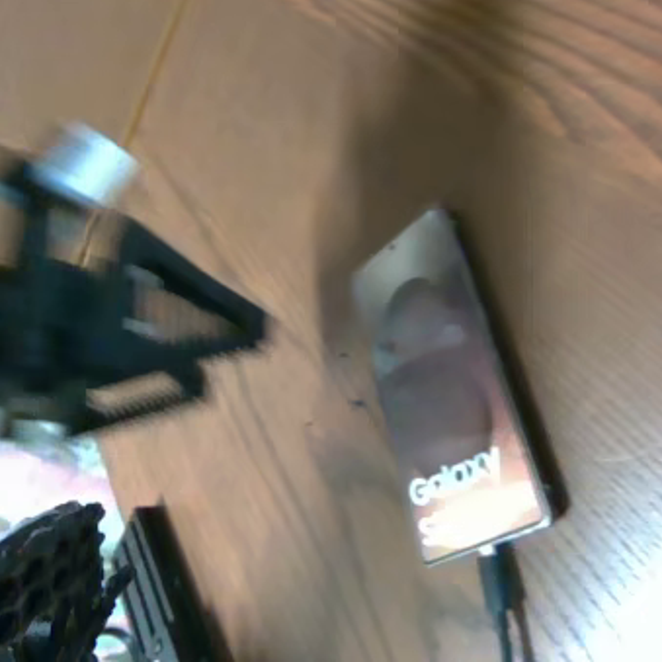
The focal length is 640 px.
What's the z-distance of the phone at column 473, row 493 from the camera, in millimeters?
278mm
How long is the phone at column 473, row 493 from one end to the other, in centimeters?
15.7cm
